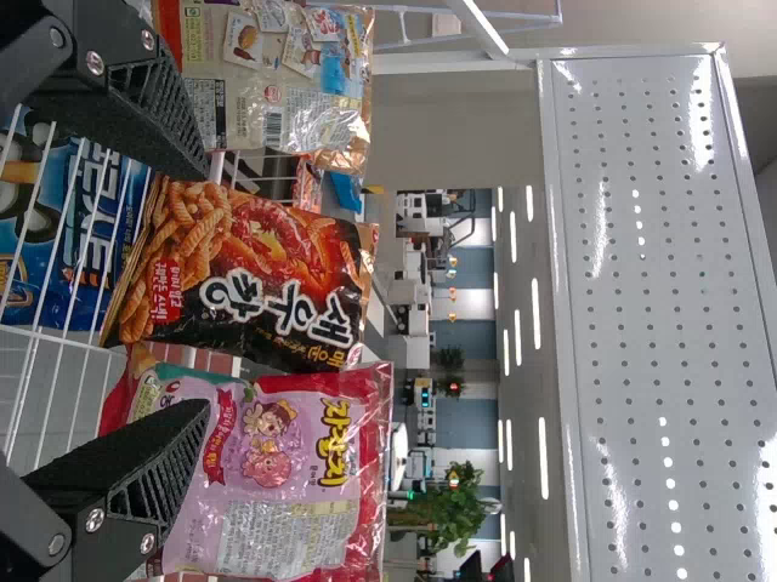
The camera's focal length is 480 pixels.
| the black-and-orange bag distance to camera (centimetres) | 37 |
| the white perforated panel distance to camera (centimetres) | 41 |
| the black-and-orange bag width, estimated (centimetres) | 13 |
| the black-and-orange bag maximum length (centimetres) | 18 |
